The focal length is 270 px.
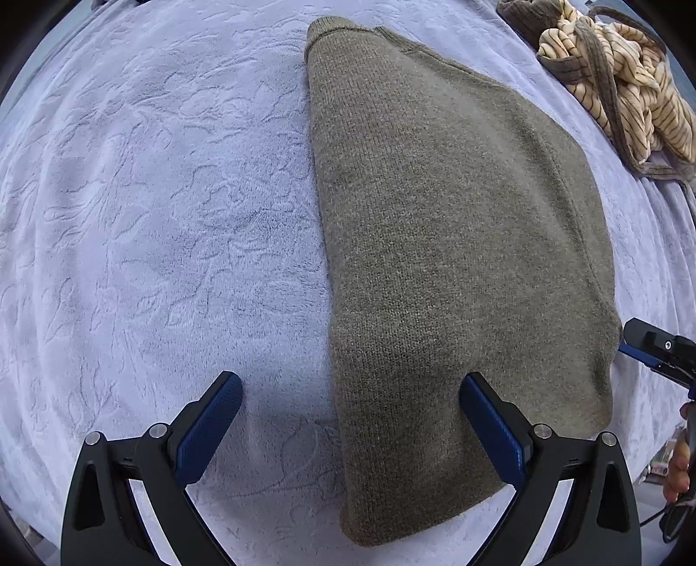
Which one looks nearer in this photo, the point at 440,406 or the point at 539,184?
the point at 440,406

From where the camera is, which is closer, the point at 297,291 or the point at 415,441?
the point at 415,441

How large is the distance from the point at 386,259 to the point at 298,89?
12.6 centimetres

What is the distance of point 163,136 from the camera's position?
11.1cm

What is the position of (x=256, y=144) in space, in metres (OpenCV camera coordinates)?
(-0.051, -0.082, 0.123)

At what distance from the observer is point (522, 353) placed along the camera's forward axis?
12.6 centimetres

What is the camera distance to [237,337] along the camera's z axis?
11.3 cm

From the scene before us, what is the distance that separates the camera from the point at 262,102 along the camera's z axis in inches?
4.88

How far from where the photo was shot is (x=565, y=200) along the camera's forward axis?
0.481ft

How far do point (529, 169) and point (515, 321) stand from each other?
11.6 cm

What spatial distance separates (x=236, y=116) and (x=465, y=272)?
0.152 meters

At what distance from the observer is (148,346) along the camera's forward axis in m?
0.104

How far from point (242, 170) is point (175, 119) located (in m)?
0.068

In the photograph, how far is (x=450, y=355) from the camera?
0.342 feet

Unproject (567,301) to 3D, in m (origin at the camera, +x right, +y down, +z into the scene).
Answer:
(0.149, 0.004, 0.139)

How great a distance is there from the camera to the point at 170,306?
108 millimetres
